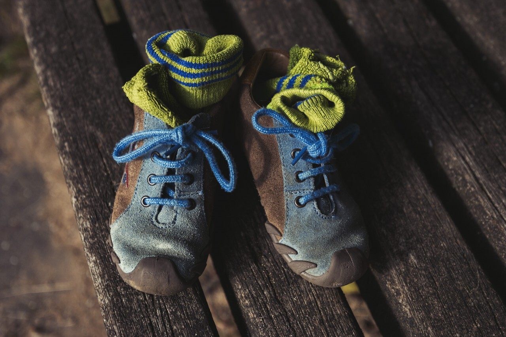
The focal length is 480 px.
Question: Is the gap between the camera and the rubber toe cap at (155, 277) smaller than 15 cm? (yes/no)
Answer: no

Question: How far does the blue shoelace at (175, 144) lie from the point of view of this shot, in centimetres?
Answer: The z-distance from the camera to the blue shoelace at (175, 144) is 31.4 cm.

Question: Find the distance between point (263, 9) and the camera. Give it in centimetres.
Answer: From the lens, point (263, 9) is about 42.0 cm away.

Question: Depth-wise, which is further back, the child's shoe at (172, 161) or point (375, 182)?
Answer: Between the child's shoe at (172, 161) and point (375, 182), the object deeper in the scene is point (375, 182).

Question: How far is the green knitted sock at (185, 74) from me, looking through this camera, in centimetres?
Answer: Measured from the camera, the green knitted sock at (185, 74) is 30.2 cm away.

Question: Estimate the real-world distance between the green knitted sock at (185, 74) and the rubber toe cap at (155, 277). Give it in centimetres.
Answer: Between the green knitted sock at (185, 74) and the rubber toe cap at (155, 277), the distance is 13.0 cm.

